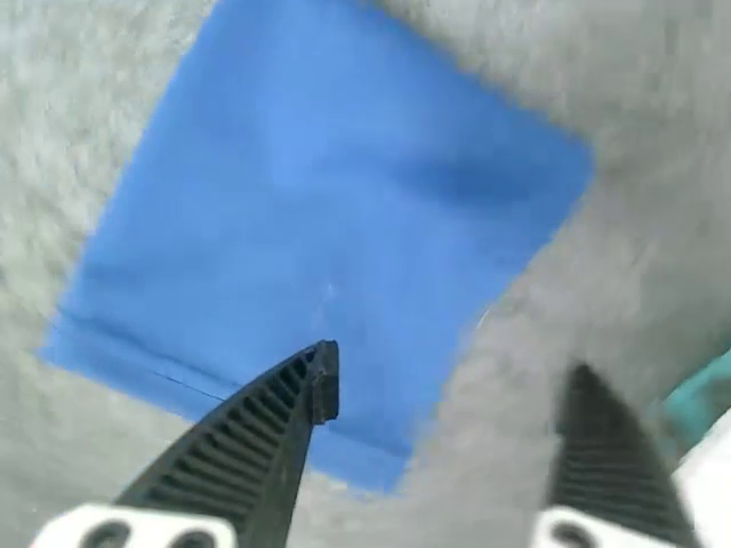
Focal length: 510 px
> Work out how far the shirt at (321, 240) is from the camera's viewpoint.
It's about 8.6 inches away.
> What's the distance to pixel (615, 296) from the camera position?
It's roughly 8.6 inches from the lens.
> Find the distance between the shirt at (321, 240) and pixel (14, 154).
Just about 5.2 inches.
